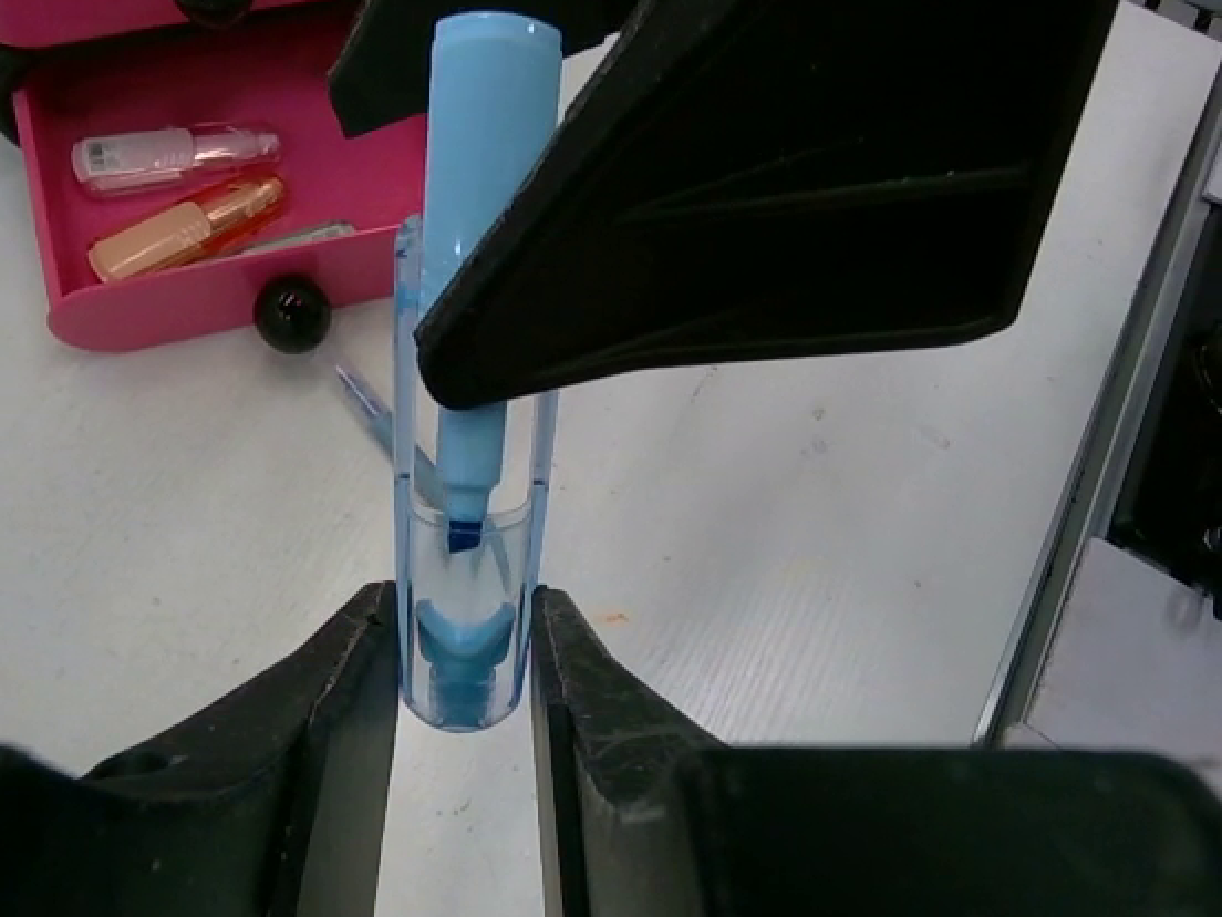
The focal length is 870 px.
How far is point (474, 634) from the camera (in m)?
0.139
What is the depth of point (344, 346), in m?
0.366
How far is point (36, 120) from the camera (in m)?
0.346
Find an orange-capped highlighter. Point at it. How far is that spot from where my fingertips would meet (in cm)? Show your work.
Where the fingertips would meet: at (465, 608), depth: about 14.9 cm
Orange-capped highlighter: at (220, 215), depth: about 35.9 cm
Forward = object depth - fingertip depth = 35.9 - 14.9 = 21.0 cm
Right of the fingertips: about -10.9 cm
Down from the fingertips: about -13.9 cm
Total distance = sqrt(forward^2 + right^2 + down^2) = sqrt(21.0^2 + (-10.9)^2 + (-13.9)^2) = 27.4 cm
